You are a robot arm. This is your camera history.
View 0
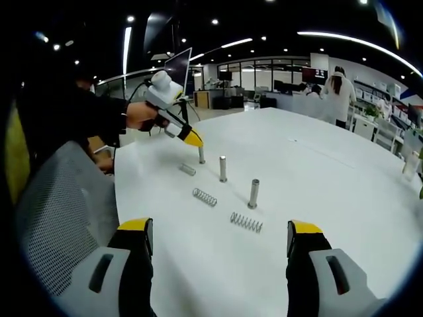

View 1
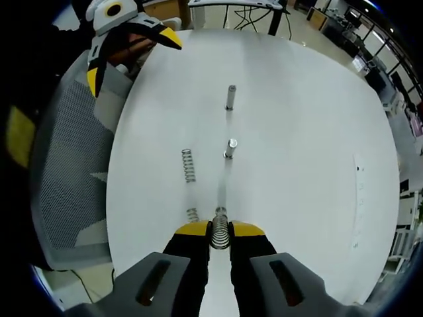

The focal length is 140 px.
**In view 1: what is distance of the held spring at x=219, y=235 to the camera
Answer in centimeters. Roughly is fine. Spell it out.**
Ten centimetres

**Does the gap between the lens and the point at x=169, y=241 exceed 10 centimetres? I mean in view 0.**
Yes

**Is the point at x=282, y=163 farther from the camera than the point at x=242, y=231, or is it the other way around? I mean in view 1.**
The point at x=282, y=163

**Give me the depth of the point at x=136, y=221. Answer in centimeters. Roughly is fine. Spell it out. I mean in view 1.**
Twenty centimetres

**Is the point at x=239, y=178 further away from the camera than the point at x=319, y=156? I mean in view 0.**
No

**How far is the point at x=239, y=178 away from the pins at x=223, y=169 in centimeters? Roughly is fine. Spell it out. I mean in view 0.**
Five centimetres

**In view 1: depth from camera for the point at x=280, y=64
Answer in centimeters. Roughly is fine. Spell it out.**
Twenty-eight centimetres

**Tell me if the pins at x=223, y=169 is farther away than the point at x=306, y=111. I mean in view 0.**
No

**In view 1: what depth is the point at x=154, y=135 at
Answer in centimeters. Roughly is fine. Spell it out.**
Twenty-four centimetres

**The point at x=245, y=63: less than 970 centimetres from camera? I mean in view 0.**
Yes

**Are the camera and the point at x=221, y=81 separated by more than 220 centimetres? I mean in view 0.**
Yes

